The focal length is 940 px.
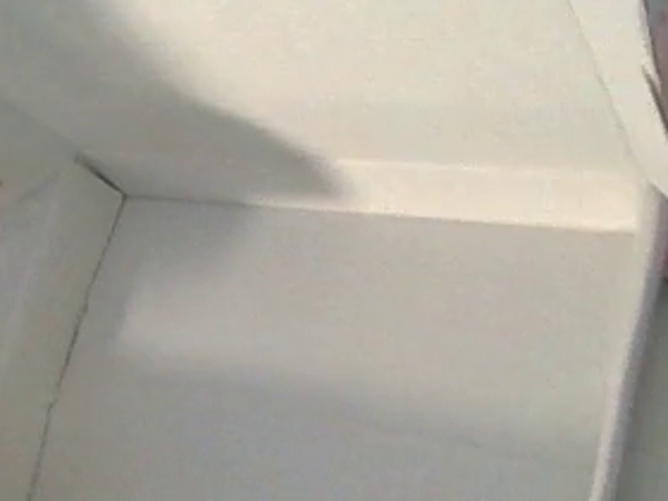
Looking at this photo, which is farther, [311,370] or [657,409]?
[311,370]

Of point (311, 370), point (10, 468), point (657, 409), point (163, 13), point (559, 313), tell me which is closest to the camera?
point (163, 13)

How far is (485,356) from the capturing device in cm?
27.8

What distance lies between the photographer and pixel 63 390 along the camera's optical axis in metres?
0.332

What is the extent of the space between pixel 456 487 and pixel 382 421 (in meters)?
0.031

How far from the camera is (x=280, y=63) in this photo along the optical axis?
0.241 m

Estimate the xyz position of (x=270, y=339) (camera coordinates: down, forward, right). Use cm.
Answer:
(3.0, 30.8, -2.1)

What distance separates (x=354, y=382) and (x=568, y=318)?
0.066 m

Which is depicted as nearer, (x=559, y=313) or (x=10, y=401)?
(x=559, y=313)

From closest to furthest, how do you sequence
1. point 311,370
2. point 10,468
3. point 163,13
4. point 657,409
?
point 163,13 < point 657,409 < point 311,370 < point 10,468

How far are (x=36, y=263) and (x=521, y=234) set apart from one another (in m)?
0.162

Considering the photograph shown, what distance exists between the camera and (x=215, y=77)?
0.840ft

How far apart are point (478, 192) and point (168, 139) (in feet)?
0.325

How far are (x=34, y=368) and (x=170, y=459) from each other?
70 mm

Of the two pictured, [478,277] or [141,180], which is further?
[141,180]

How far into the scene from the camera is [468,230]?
29.9 centimetres

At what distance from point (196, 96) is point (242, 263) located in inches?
2.94

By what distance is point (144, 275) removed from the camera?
0.341 metres

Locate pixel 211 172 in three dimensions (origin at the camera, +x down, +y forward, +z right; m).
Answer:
(-0.026, 0.320, -0.042)

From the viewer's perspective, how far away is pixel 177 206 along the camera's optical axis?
0.341 m

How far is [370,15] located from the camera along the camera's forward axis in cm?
21.2

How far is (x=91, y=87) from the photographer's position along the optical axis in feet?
0.919

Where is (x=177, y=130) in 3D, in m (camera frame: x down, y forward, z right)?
(-0.037, 0.295, -0.049)
